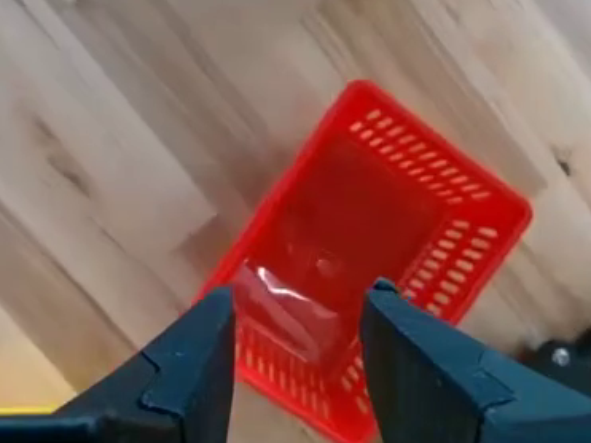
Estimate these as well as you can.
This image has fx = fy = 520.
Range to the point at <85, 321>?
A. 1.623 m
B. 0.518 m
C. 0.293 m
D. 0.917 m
C

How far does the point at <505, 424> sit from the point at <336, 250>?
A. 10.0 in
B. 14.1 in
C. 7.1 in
A

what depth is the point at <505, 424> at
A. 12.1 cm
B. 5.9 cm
B

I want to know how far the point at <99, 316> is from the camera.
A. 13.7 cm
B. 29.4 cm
B

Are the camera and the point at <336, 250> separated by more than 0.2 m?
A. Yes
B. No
A

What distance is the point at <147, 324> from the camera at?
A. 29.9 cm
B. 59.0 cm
A

